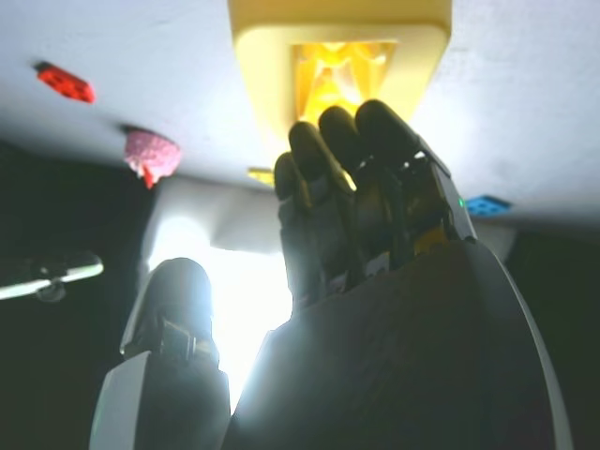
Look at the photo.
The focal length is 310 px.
pixel [194, 16] observed depth: 21 centimeters.
estimated depth of pixel [259, 243]: 55 centimeters.
distance from pixel [194, 16] to pixel [545, 98]: 25 centimeters.
point-to-point distance pixel [150, 35]–pixel [87, 165]: 50 centimeters.
more distant: pixel [108, 126] or pixel [545, 98]: Pixel [108, 126].
farther one between pixel [87, 165] and pixel [150, 35]: Pixel [87, 165].
sensor-to-pixel [114, 46] distance: 26 centimeters.
pixel [114, 46]–pixel [108, 126] distance: 19 centimeters.
